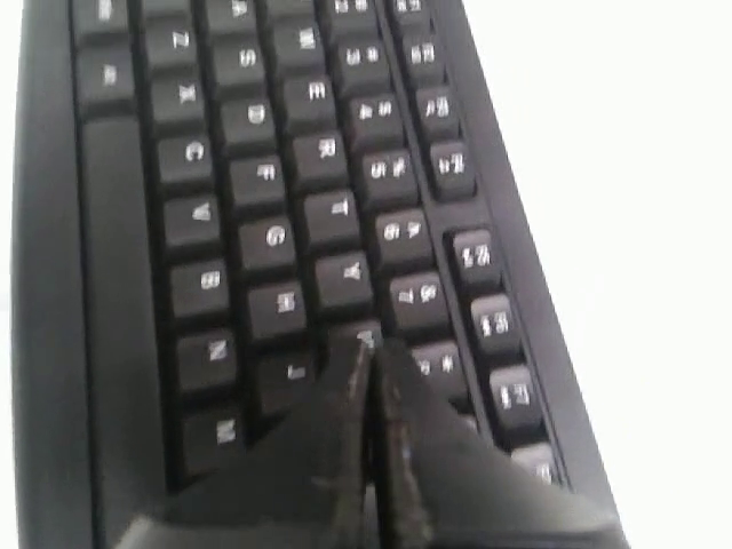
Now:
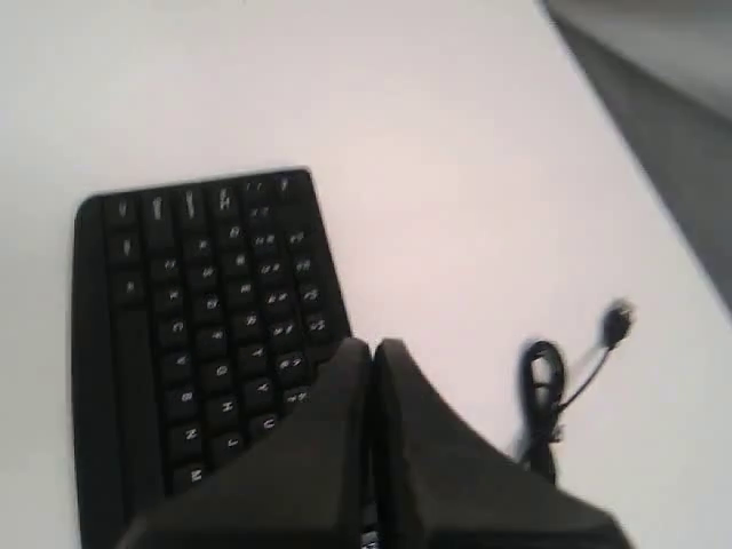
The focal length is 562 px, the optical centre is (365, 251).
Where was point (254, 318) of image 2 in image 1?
[333, 145]
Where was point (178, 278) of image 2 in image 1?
[196, 66]
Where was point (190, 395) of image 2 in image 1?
[216, 277]
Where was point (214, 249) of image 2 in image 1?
[260, 20]
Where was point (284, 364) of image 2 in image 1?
[390, 231]
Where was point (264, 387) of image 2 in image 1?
[355, 271]
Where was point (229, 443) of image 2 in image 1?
[288, 371]
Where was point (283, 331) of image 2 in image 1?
[386, 170]
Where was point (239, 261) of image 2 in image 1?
[305, 40]
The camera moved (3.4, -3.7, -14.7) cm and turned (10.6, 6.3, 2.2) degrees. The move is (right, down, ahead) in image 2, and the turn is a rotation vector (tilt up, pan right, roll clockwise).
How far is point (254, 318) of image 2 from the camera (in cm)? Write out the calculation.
In image 1: (333, 145)
Lens distortion: small
Without the rotation = (333, 145) rotated by (-10.6, -6.3, -2.2) degrees = (269, 252)
Shift in y = 252 - 318 = -66 px
Pixels from centre = 252 - 251 = 1 px
Depth = (focal length × move down - pixels from centre × move ahead) / shift = (562 × (-3.7) - 1 × (-14.7)) / (-66) = (-2079.4 - (-14.7)) / (-66) = -2064.7 / (-66) = 31.3 cm
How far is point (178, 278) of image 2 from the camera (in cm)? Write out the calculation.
In image 1: (196, 66)
Lens distortion: small
Without the rotation = (196, 66) rotated by (-10.6, -6.3, -2.2) degrees = (130, 179)
Shift in y = 179 - 278 = -99 px
Pixels from centre = 179 - 251 = -72 px
Depth = (focal length × move down - pixels from centre × move ahead) / shift = (562 × (-3.7) - (-72) × (-14.7)) / (-99) = (-2079.4 - 1058.4) / (-99) = -3137.8 / (-99) = 31.7 cm
